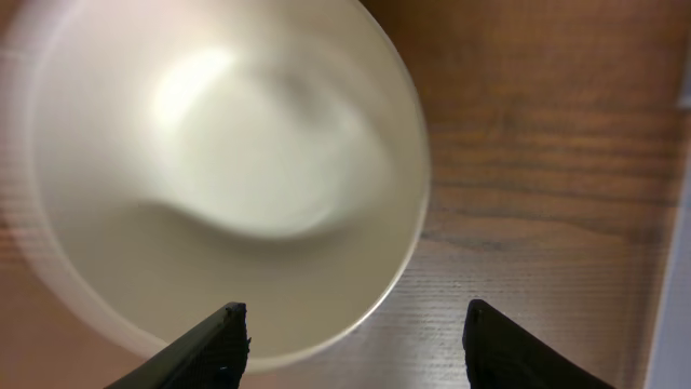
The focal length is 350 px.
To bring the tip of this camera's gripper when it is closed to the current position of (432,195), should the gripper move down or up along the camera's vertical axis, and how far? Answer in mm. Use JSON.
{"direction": "up", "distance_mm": 34}

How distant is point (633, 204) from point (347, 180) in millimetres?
155

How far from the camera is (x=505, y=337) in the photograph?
7.2cm

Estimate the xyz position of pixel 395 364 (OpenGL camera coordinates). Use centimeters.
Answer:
(3.0, -10.7, -22.0)

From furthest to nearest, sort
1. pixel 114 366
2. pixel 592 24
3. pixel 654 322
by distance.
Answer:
pixel 114 366
pixel 654 322
pixel 592 24

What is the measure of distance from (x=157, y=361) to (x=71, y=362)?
24.9 centimetres

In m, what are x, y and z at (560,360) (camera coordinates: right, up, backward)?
(0.038, -0.030, -0.063)

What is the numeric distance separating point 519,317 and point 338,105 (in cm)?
16.2

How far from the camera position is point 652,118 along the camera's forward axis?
17.7 centimetres

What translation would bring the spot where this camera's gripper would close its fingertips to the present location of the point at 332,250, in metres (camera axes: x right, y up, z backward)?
(-0.008, 0.001, -0.111)

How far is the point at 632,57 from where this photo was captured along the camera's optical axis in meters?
0.17

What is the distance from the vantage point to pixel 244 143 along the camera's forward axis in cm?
19.6

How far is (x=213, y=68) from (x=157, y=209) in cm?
8.5

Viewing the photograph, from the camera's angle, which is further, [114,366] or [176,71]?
[114,366]

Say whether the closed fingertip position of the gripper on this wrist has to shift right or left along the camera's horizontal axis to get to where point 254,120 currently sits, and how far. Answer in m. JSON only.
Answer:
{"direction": "left", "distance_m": 0.050}

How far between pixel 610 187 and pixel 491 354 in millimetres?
158

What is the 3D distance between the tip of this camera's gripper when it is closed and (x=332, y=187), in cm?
11.0

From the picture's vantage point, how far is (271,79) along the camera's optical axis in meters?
0.19

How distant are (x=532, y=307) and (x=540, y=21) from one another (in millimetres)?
156

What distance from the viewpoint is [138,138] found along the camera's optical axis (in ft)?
0.62

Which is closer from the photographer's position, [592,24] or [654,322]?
[592,24]

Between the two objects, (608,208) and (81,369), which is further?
(81,369)

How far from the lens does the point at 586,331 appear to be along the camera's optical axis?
0.20 meters

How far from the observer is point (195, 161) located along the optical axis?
199 millimetres

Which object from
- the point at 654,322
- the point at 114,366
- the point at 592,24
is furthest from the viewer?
the point at 114,366

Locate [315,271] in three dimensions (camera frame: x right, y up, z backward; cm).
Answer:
(-1.9, -4.5, -20.7)

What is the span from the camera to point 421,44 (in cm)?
17.8
